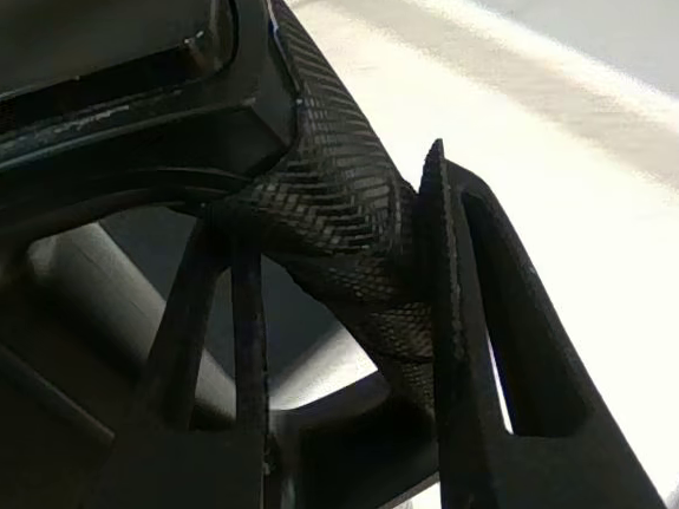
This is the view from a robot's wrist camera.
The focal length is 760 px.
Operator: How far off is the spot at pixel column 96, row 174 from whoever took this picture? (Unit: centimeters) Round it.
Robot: 9 cm.
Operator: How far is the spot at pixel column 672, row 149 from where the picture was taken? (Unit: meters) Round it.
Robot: 0.47 m.
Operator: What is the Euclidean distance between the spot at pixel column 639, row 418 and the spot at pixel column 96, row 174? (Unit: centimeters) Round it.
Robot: 36 cm.
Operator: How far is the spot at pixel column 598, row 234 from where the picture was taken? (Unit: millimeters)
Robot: 463 mm.
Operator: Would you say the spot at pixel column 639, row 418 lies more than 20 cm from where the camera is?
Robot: Yes.
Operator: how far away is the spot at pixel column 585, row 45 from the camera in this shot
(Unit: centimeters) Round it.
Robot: 49 cm.
